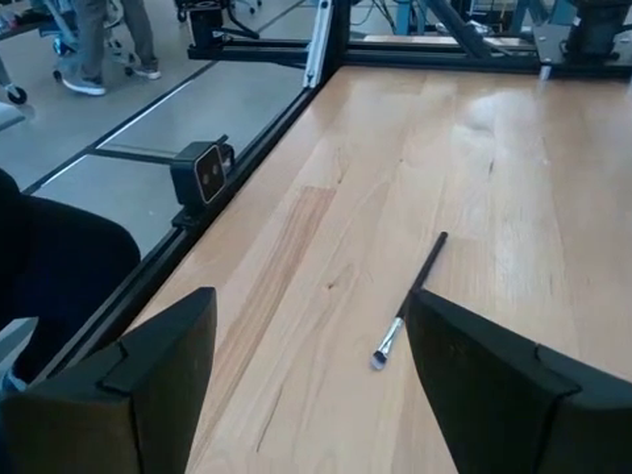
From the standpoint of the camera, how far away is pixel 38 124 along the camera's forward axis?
266.8 cm

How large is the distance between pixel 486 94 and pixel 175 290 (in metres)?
0.49

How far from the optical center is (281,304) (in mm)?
304

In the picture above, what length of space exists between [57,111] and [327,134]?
10.022ft

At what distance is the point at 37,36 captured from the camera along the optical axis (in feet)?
10.90

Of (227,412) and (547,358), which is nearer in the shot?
(547,358)

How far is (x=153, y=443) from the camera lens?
0.07 meters

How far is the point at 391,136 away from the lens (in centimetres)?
50.6

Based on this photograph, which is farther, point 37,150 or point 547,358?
point 37,150

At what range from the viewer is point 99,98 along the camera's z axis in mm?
2982

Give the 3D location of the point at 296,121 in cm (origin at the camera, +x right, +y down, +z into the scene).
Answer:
(-2.6, -14.8, 54.9)

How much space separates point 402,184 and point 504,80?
1.060 feet

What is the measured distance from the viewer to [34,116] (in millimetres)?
2768

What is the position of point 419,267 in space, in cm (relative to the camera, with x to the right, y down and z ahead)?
(7.7, 2.3, 33.2)

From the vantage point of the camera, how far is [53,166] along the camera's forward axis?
2204 mm

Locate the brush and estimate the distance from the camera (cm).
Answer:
(428, 265), 32.9 cm

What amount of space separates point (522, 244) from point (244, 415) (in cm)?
25.0

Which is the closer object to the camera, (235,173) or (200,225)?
(200,225)
